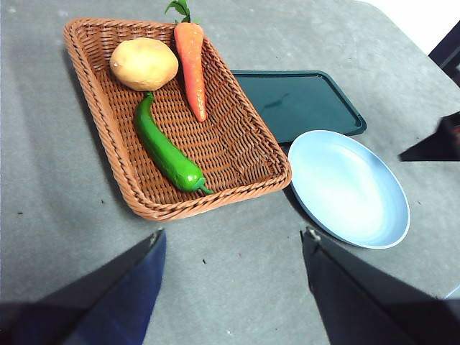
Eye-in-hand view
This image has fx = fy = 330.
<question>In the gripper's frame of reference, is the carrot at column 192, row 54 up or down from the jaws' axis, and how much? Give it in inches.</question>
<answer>It's 2.7 inches up in the gripper's frame.</answer>
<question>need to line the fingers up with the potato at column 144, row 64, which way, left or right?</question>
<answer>Should be left.</answer>
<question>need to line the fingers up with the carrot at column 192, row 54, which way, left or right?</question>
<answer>Should be left.</answer>
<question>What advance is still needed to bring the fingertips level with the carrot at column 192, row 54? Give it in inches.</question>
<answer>About 13.8 inches along the axis.</answer>
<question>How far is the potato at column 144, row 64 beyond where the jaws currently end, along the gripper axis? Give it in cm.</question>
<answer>It's 30.0 centimeters.</answer>
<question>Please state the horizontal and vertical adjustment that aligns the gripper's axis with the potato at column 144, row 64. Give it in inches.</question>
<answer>Shift 4.3 inches left and 2.2 inches up.</answer>
